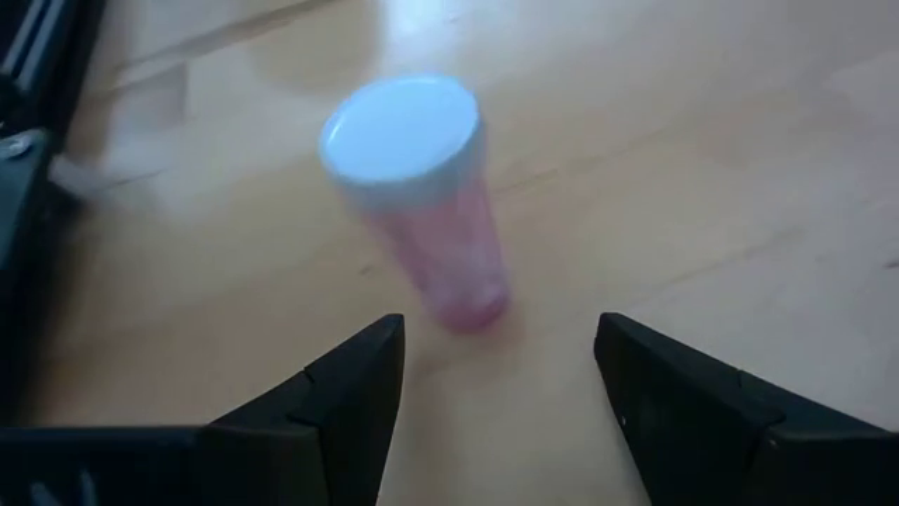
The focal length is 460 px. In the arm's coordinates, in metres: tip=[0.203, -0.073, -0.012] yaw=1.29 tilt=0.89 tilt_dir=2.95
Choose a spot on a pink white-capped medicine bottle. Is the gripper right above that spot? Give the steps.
Pink white-capped medicine bottle: pixel (420, 190)
Where the gripper would land: (496, 347)
Error right in the picture ≈ -0.008 m
Error up in the picture ≈ 0.004 m
Picture right, in the arm's axes = (cos(yaw), sin(yaw)) = (cos(1.29), sin(1.29)) = (0.277, 0.961)
Picture up, in the arm's axes = (-sin(yaw), cos(yaw)) = (-0.961, 0.277)
Move = error right × picture right + error up × picture up = -0.008 × (0.277, 0.961) + 0.004 × (-0.961, 0.277) = (-0.006, -0.007) m
New position = tip + move = (0.203, -0.073) + (-0.006, -0.007) = (0.197, -0.080) m
Length of the move = √((-0.006)² + (-0.007)²) = 0.009 m
Lined up (within 0.02 m)? 0.009 < 0.02, so yes
